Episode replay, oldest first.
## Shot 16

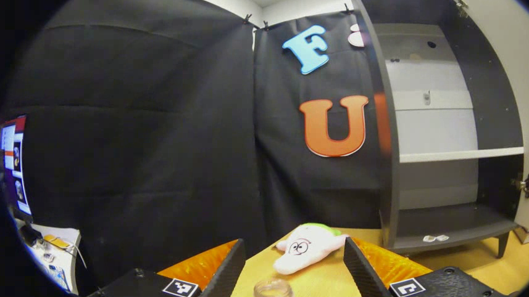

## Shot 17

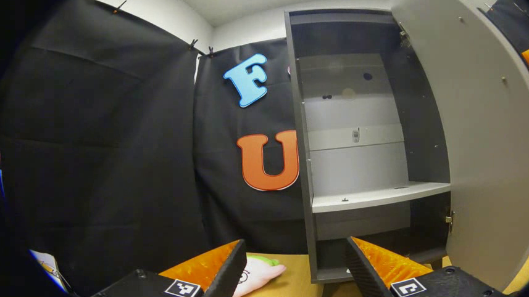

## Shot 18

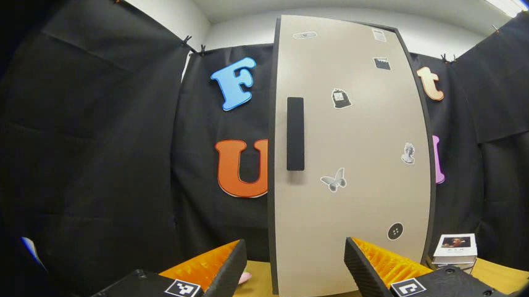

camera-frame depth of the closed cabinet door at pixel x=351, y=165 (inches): 13.3
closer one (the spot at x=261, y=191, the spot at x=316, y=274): spot at x=316, y=274
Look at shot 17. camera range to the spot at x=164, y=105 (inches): 34.8
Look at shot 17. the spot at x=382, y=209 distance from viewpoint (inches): 21.0
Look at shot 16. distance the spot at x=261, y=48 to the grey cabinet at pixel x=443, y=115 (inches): 41.0
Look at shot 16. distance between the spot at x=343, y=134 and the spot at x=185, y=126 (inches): 26.0
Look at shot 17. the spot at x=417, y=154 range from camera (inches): 18.7
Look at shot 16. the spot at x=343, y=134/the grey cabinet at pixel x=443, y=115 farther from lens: spot at x=343, y=134
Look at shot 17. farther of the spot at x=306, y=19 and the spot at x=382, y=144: spot at x=382, y=144
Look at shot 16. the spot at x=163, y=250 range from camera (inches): 25.4
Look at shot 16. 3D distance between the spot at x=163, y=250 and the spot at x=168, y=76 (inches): 31.9
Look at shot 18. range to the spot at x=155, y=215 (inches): 31.1
